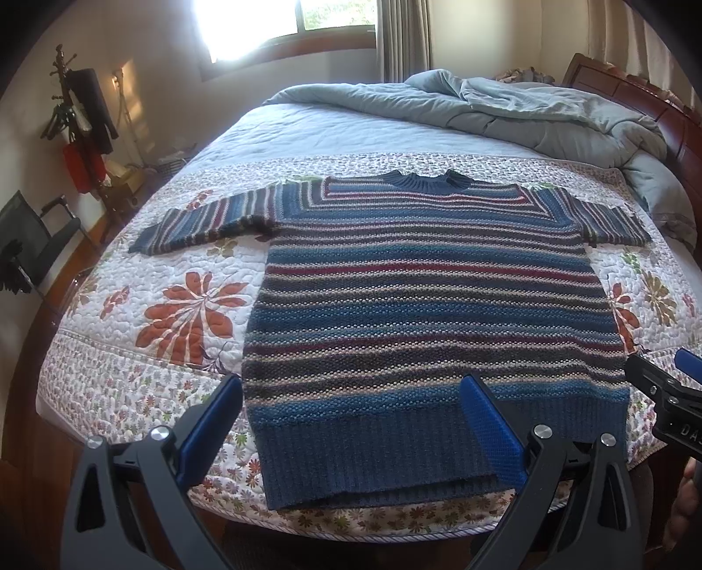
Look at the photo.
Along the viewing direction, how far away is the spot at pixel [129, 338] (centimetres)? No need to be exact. The camera is 30 centimetres from the spot at pixel [129, 338].
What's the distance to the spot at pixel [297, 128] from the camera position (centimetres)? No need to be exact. The camera is 91 centimetres from the spot at pixel [297, 128].
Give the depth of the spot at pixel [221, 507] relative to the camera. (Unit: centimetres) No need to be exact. Around 18 centimetres.
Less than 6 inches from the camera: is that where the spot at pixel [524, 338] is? nope
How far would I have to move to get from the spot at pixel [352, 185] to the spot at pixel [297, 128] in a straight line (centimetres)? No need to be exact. My estimate is 64 centimetres.
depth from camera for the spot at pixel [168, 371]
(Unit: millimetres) Approximately 272 millimetres.
